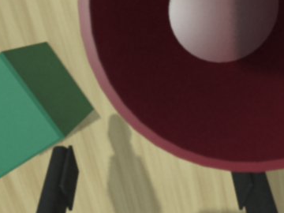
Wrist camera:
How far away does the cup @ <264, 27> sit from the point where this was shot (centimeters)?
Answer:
Approximately 16.1 centimeters
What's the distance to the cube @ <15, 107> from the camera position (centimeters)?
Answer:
Approximately 14.8 centimeters
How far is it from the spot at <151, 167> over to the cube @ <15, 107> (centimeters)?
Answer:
Approximately 9.0 centimeters
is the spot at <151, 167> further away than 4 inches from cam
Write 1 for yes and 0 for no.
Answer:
1
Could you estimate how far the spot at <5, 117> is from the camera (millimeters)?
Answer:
Approximately 151 millimeters
